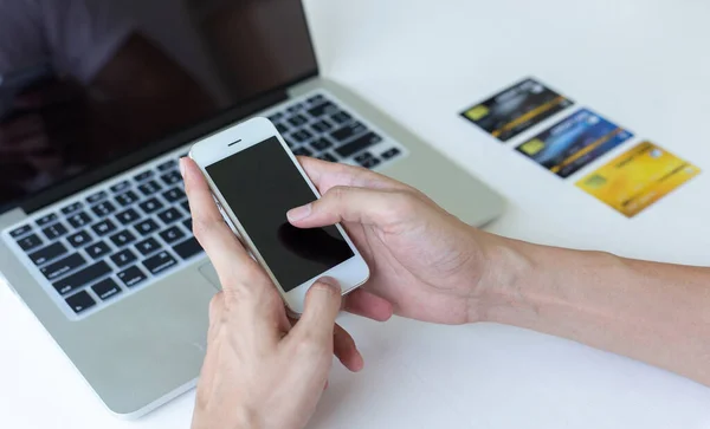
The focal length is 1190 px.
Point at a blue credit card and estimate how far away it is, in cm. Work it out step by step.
Position in the image: (574, 142)
Edges: (521, 153), (627, 130)
Span in the image = sqrt((627 - 521)^2 + (153 - 130)^2) = 108 px
Actual span ≈ 8.9 cm
Distance = focal length * actual span / span in the image = 1190 * 8.9 / 108 = 98.1 cm
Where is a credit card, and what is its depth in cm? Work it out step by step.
Position in the image: (638, 179)
Edges: (586, 192), (698, 168)
Span in the image = sqrt((698 - 586)^2 + (192 - 168)^2) = 115 px
Actual span ≈ 9.0 cm
Distance = focal length * actual span / span in the image = 1190 * 9.0 / 115 = 93.1 cm
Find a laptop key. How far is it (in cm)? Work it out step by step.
Position in the image: (82, 278)
Edges: (56, 288), (108, 266)
Span in the image = sqrt((108 - 56)^2 + (288 - 266)^2) = 56 px
Actual span ≈ 4.1 cm
Distance = focal length * actual span / span in the image = 1190 * 4.1 / 56 = 87.1 cm
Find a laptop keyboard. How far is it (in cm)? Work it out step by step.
Position in the image: (331, 134)
Edges: (270, 112), (401, 155)
Span in the image = sqrt((401 - 270)^2 + (155 - 112)^2) = 138 px
Actual span ≈ 11.2 cm
Distance = focal length * actual span / span in the image = 1190 * 11.2 / 138 = 96.6 cm
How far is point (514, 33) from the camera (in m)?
1.097
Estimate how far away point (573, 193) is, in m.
0.928
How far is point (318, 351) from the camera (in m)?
0.738
